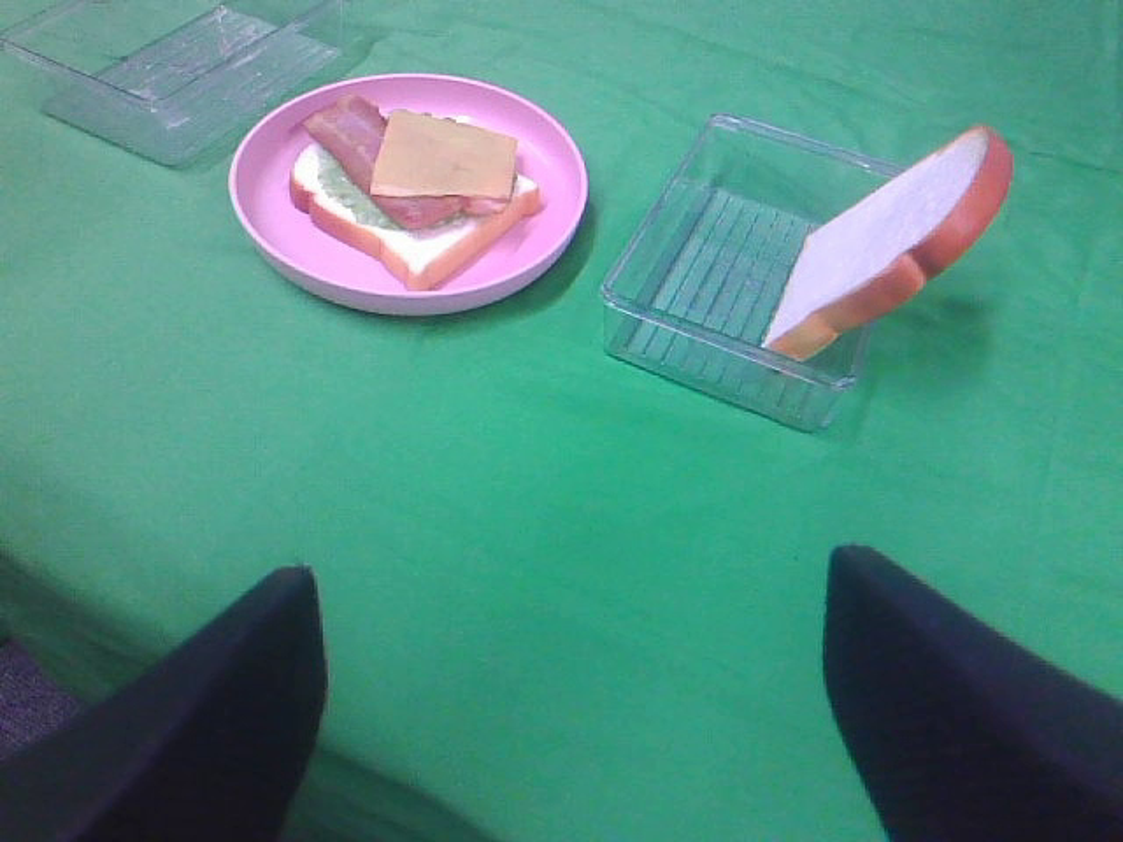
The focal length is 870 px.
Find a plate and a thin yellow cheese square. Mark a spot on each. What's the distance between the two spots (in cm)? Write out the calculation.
Plate: at (334, 271), depth: about 49.0 cm
Thin yellow cheese square: at (430, 156), depth: about 51.9 cm
Difference across the image: about 8.7 cm
Depth difference = 51.9 - 49.0 = 2.9 cm
Distance = sqrt(difference across the image^2 + depth difference^2) = sqrt(8.7^2 + 2.9^2) = 9.2 cm
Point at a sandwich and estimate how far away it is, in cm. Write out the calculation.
Location: (418, 192)
Edge pixels: (294, 164), (511, 226)
Apparent span = sqrt((511 - 294)^2 + (226 - 164)^2) = 226 px
Real span: about 13.3 cm
Depth = focal length * real span / apparent span = 870 * 13.3 / 226 = 51.2 cm
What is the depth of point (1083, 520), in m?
0.43
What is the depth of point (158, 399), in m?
0.43
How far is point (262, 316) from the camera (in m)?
0.47
